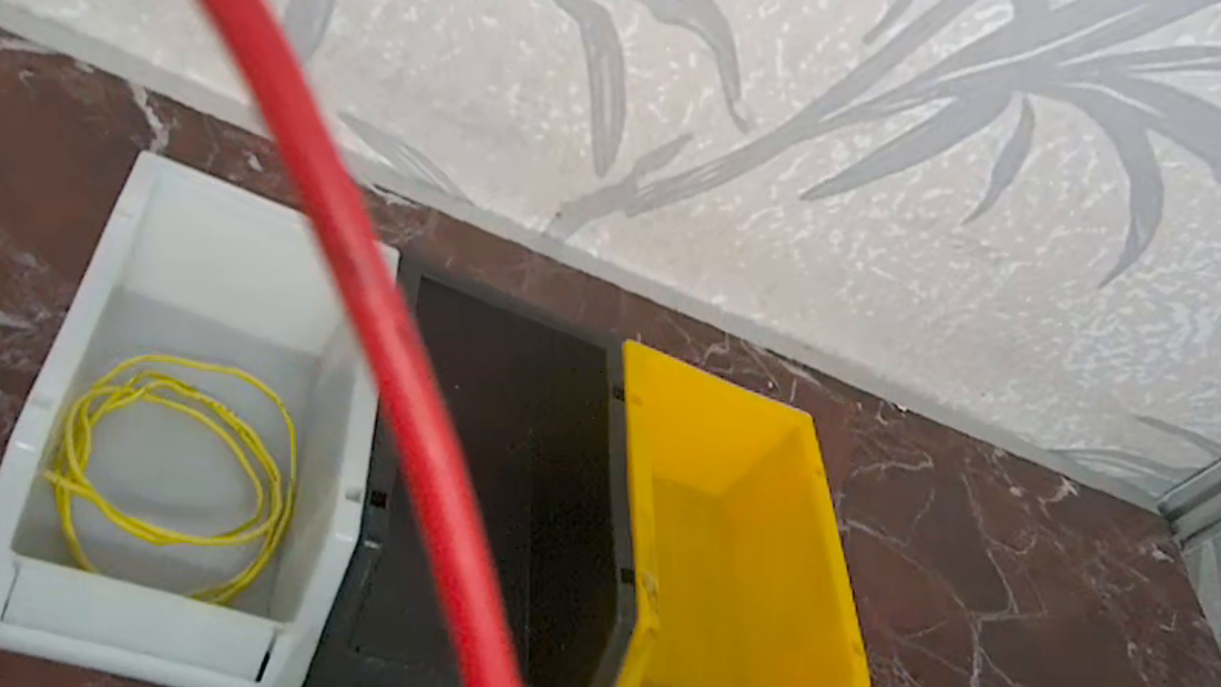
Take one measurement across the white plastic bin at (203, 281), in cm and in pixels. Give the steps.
Actual span ≈ 12.1 cm
Opposite edges: (33, 389), (361, 502)
Span in pixels = √((361 − 33)² + (502 − 389)²) = 347 px
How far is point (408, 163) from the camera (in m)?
0.67
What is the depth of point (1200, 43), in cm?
61.0
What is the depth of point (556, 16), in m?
0.60
